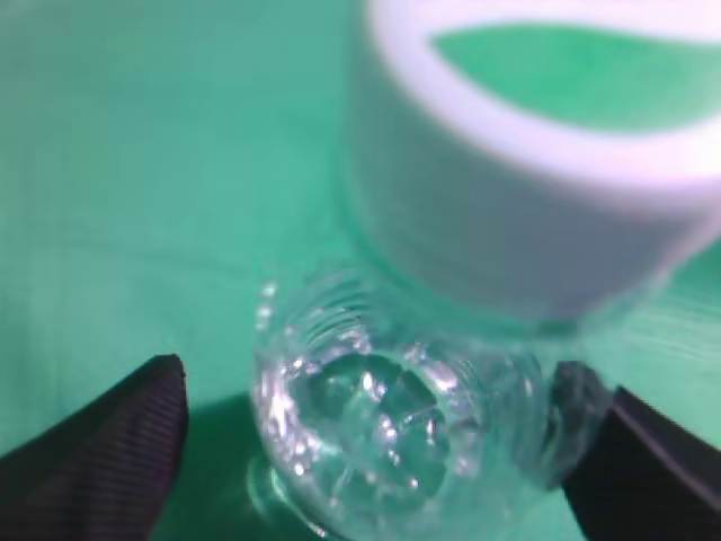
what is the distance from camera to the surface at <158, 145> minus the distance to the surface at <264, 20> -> -47 millimetres
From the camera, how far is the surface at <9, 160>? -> 243 millimetres
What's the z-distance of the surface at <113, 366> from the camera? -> 203 millimetres
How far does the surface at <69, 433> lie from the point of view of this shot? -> 85 millimetres
